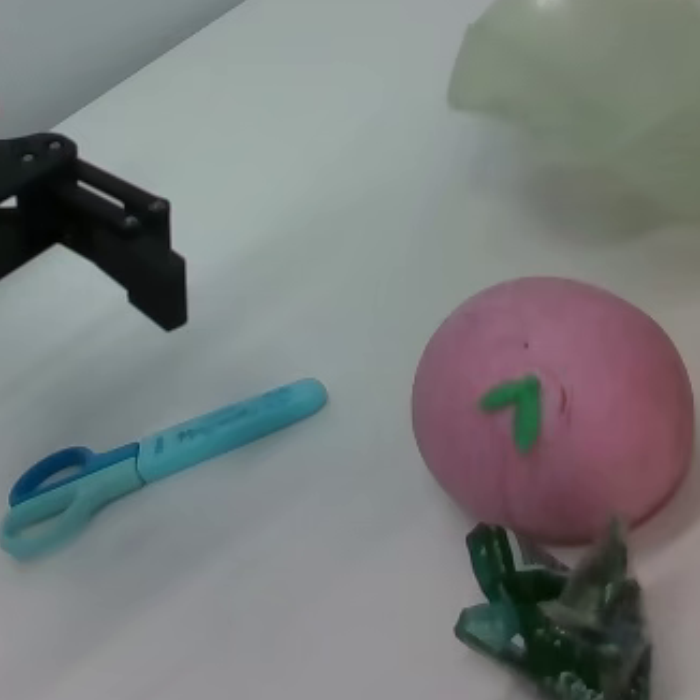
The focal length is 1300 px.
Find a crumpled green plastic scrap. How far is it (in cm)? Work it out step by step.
Location: (559, 617)
Edge pixels: (458, 616), (643, 616)
Apparent size = 643 - 458 = 185 px
Actual size ~ 4.1 cm
Depth = focal length * actual size / apparent size = 1300 * 4.1 / 185 = 28.8 cm
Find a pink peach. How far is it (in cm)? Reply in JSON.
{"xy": [552, 409], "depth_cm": 31.1}
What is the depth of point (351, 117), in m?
0.631
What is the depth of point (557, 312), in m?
0.322
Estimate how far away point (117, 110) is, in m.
0.819
